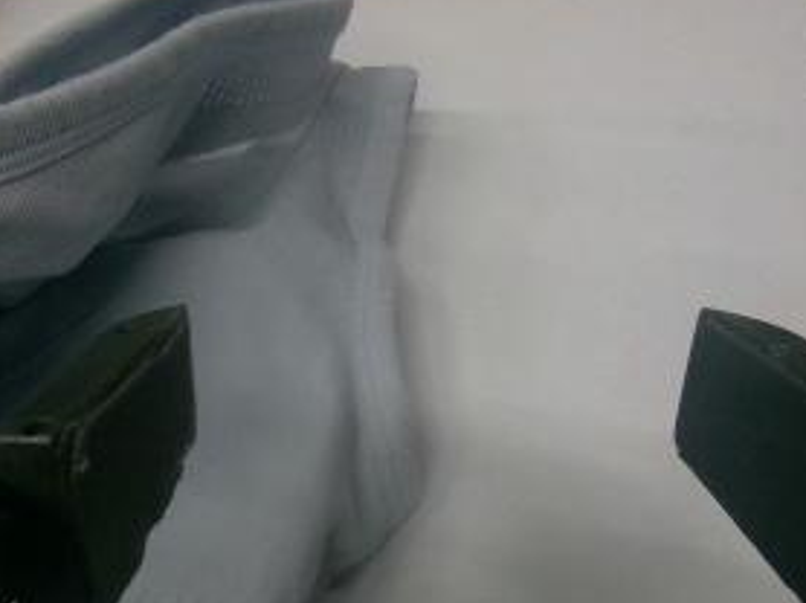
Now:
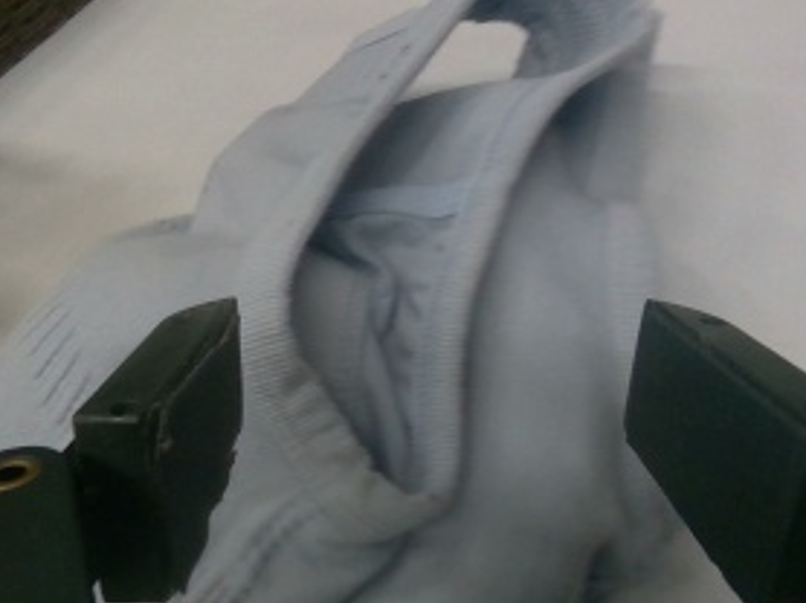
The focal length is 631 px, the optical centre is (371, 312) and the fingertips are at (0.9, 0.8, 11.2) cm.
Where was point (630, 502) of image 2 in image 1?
[361, 491]
